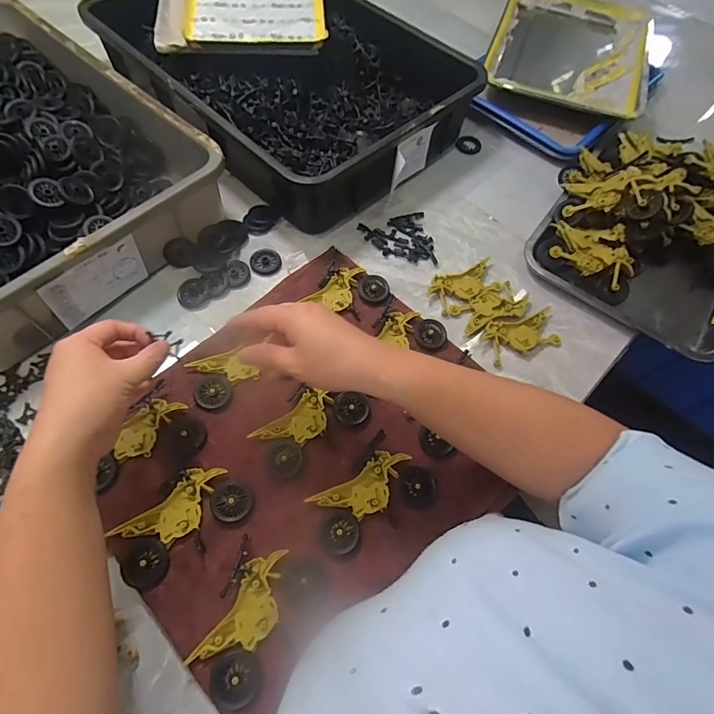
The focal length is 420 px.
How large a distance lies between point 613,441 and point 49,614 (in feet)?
1.316

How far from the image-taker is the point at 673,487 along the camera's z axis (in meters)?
0.265

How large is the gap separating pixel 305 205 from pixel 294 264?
0.244 ft

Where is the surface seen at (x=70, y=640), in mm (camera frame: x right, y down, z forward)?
(-176, 173, 257)

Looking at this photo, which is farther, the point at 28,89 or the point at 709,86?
the point at 709,86

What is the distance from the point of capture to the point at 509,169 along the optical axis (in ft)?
2.155

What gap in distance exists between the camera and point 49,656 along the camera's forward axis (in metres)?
0.245

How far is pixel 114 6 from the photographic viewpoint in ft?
2.089

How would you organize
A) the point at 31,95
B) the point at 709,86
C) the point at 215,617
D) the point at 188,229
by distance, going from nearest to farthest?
the point at 215,617 < the point at 188,229 < the point at 31,95 < the point at 709,86

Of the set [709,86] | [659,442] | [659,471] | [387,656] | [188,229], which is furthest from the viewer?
[709,86]

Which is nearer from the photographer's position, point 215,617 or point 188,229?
point 215,617

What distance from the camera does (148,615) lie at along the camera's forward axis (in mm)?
352

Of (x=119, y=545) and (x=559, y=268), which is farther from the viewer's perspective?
(x=559, y=268)

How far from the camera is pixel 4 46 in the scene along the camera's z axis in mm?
646

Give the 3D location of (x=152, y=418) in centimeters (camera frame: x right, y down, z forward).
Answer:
(-20.5, 6.2, 42.0)

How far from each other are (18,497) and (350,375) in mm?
225

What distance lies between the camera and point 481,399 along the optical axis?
30.3 cm

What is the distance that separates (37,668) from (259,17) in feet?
2.632

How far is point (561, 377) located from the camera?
48.9cm

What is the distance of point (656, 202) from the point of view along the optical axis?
0.509 meters

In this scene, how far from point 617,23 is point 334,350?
0.975 metres

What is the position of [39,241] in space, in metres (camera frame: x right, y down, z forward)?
(-0.379, -0.138, 0.500)

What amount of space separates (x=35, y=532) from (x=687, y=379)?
128.0cm
